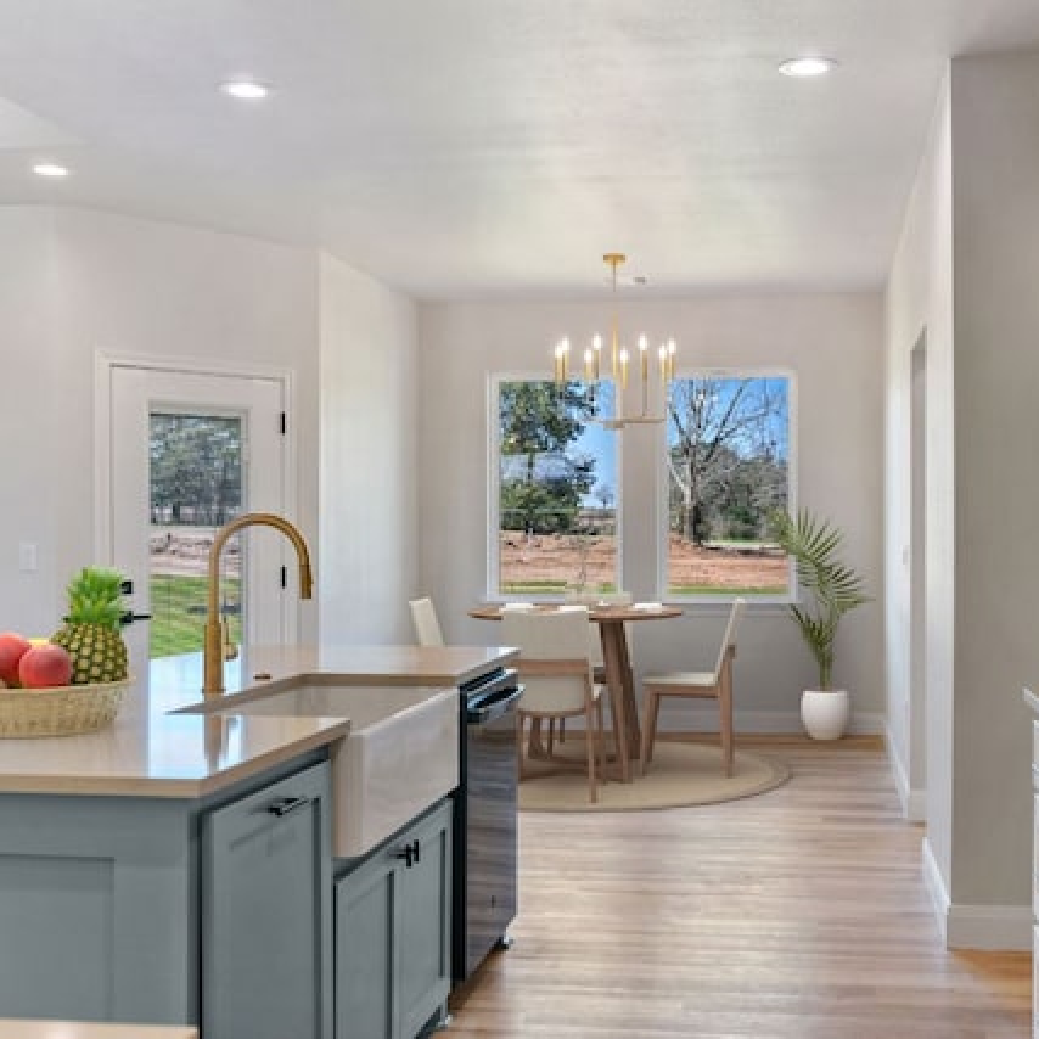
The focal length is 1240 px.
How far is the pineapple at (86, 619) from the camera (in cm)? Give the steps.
Endpoints: (89, 566), (93, 685)
Real size ≈ 22.4 cm
Size in pixels = sqrt((93 - 89)^2 + (685 - 566)^2) = 119 px
Distance from the camera = focal length * real size / size in pixels = 1240 * 22.4 / 119 = 233.4 cm
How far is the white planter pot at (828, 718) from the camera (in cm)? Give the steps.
Endpoints: (824, 689), (824, 741)
Real size ≈ 29.6 cm
Size in pixels = 741 - 689 = 52 px
Distance from the camera = focal length * real size / size in pixels = 1240 * 29.6 / 52 = 705.8 cm
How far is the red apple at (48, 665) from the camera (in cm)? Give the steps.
Endpoints: (17, 666), (73, 666)
Real size ≈ 10.0 cm
Size in pixels = 73 - 17 = 56 px
Distance from the camera = focal length * real size / size in pixels = 1240 * 10.0 / 56 = 221.4 cm
